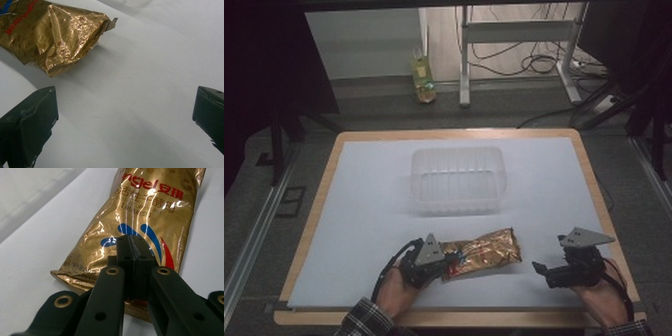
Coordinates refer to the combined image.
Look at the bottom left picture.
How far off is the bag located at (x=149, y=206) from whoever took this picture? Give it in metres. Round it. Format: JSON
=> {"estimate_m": 0.13}
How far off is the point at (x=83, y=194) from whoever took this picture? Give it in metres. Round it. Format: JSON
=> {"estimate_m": 0.19}
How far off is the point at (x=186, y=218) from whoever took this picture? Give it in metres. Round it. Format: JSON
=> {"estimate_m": 0.13}
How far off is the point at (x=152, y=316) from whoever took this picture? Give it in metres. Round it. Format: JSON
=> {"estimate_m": 0.08}
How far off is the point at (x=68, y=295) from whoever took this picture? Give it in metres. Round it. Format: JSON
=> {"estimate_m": 0.06}
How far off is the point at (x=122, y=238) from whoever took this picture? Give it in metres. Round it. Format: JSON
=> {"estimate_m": 0.10}
